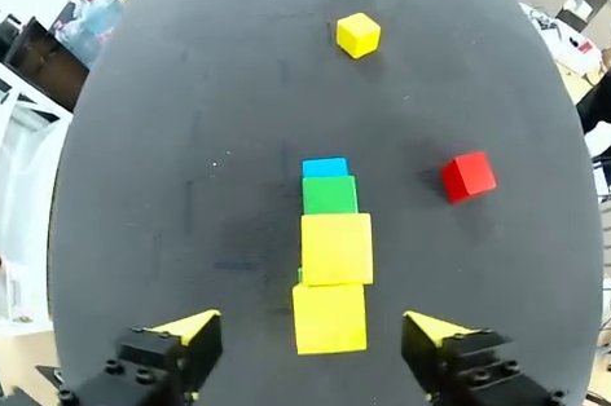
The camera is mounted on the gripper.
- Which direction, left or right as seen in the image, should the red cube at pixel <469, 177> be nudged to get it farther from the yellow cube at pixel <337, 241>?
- Right
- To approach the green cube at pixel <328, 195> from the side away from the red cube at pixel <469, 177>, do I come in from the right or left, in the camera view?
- Left
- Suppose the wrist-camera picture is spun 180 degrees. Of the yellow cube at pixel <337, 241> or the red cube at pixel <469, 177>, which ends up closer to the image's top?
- The yellow cube
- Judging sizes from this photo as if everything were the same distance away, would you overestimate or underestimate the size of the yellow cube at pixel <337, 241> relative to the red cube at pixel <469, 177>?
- Overestimate
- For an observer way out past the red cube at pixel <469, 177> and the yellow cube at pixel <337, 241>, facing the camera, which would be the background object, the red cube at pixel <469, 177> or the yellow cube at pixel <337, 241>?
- The yellow cube
